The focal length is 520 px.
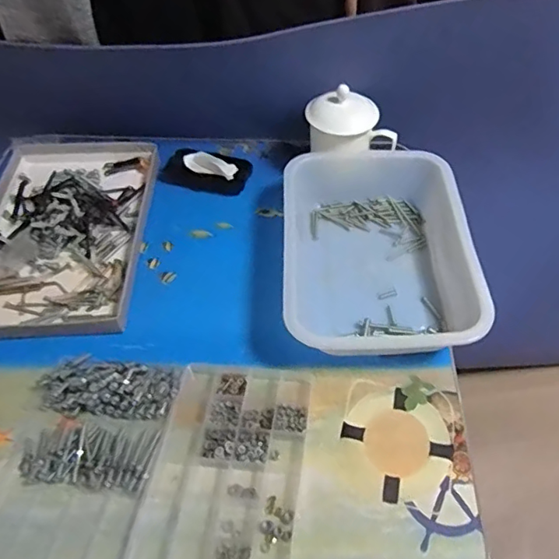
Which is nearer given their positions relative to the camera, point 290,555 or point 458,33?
point 290,555

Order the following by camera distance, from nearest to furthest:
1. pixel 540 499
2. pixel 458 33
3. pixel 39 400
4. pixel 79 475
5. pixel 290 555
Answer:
1. pixel 290 555
2. pixel 79 475
3. pixel 39 400
4. pixel 458 33
5. pixel 540 499

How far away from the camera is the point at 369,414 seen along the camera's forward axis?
20.30 inches

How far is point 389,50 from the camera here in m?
0.620

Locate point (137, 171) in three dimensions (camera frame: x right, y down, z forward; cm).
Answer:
(-19.0, -14.8, 73.4)

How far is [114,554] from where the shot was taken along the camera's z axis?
0.458m

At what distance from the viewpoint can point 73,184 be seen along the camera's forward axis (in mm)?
710

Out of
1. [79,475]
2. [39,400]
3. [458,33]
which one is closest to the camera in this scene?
[79,475]

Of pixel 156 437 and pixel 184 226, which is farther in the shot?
pixel 184 226

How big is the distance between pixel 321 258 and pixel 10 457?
36.1 centimetres

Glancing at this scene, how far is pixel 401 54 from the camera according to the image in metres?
0.625

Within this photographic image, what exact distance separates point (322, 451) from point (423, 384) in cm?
12.6

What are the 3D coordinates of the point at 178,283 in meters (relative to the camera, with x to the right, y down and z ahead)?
(-0.117, 0.003, 0.642)

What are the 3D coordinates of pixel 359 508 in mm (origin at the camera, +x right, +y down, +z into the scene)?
(72, 200, 462)

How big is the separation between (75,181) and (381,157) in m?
0.403

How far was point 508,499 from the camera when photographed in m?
0.903

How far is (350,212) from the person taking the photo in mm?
671

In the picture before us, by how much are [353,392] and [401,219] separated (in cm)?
24.7

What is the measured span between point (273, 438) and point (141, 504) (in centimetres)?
12.3

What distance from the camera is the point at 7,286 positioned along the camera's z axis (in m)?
0.629

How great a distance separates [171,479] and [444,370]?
28.5cm

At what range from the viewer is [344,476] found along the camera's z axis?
18.84 inches

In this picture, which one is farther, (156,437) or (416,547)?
(156,437)
